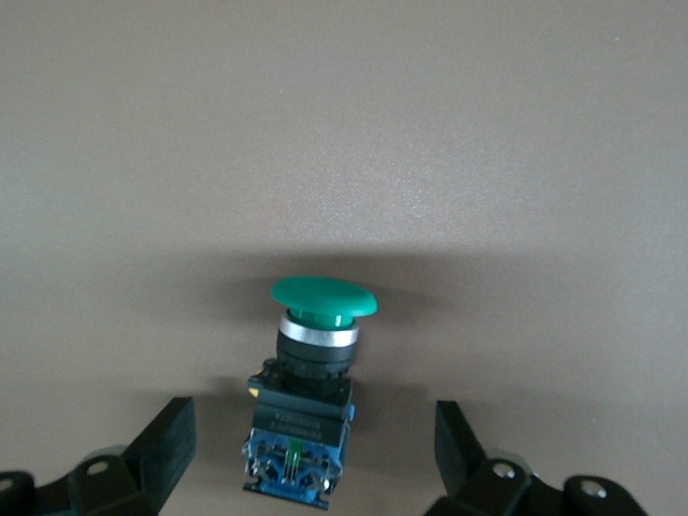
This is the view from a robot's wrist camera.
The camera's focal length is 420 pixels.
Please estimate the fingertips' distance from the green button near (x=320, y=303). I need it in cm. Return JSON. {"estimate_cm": 4.8}
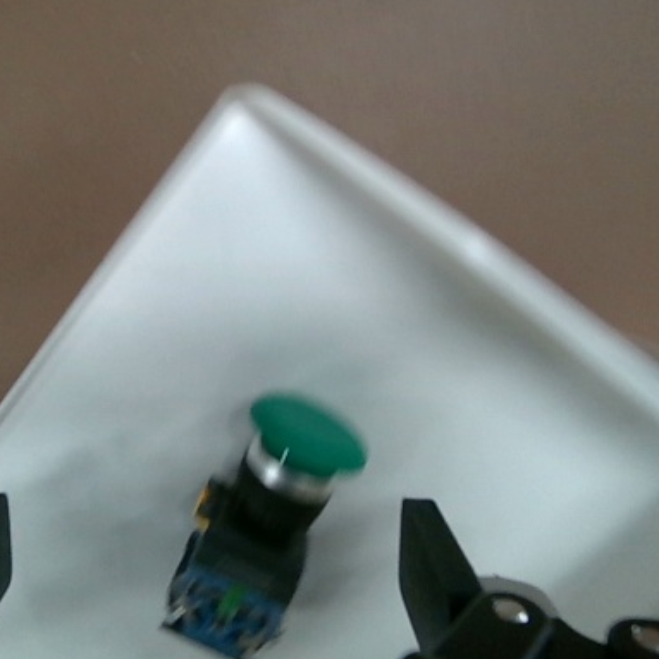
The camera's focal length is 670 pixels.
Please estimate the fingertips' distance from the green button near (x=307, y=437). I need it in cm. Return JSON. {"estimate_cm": 9.4}
